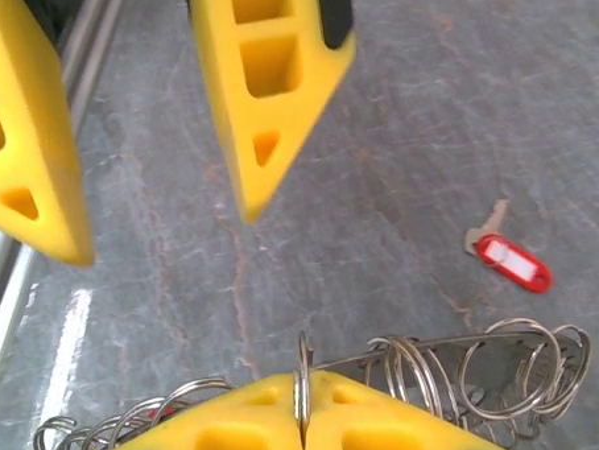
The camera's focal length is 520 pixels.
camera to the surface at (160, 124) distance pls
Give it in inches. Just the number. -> 13.8
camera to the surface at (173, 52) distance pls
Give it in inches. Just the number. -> 15.4
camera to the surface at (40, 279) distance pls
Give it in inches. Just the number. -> 11.2
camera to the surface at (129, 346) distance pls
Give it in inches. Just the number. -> 10.6
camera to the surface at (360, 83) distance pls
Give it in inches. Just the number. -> 15.4
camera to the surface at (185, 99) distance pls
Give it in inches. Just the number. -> 14.4
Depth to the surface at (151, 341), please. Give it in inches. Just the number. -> 10.6
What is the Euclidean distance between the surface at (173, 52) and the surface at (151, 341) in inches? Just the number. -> 9.0
